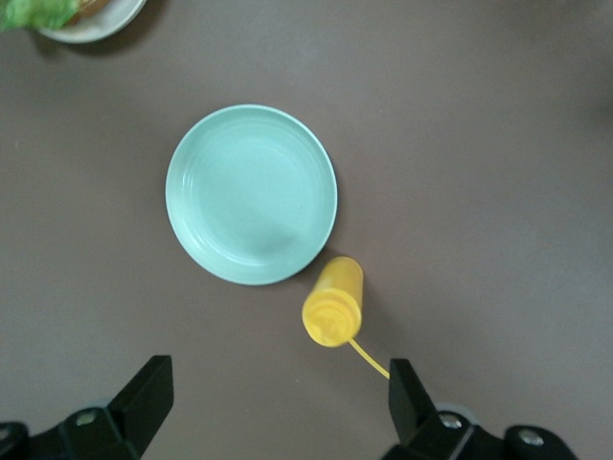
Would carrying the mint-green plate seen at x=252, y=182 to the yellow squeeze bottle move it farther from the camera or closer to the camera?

closer

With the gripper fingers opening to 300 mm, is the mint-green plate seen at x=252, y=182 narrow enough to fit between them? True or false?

true

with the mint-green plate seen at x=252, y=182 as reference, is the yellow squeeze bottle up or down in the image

down

